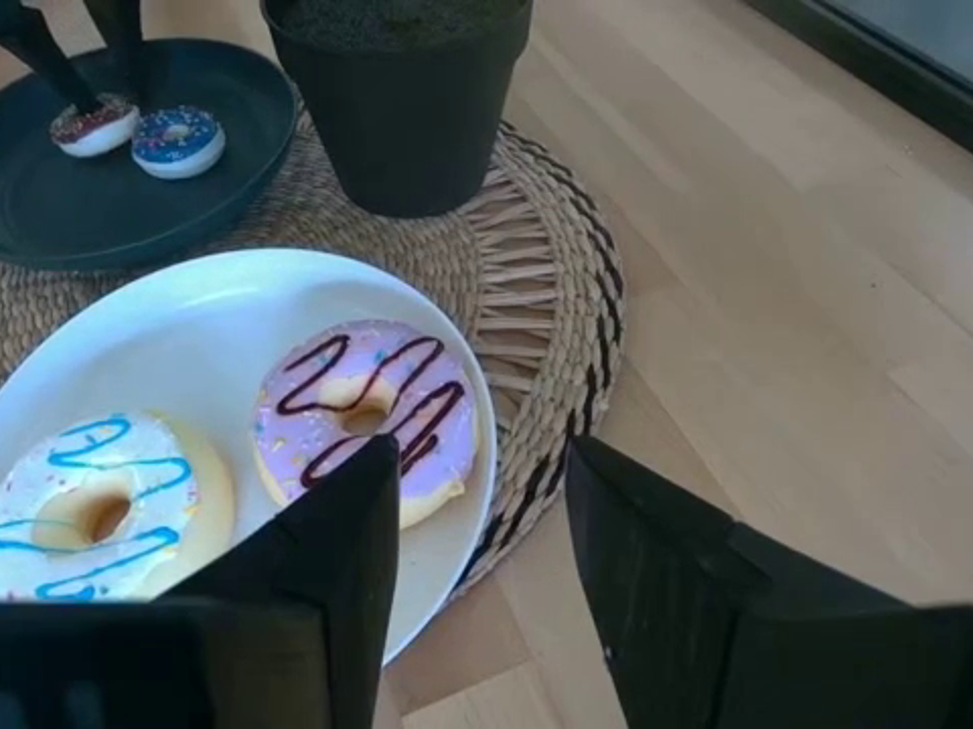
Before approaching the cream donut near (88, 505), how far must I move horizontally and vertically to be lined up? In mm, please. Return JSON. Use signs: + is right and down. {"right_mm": -127, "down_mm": 69}
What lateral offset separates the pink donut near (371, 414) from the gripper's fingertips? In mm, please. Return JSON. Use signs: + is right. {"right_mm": -32}
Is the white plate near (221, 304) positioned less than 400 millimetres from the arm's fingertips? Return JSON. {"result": true}
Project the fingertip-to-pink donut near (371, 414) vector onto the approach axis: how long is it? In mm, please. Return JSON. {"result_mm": 122}
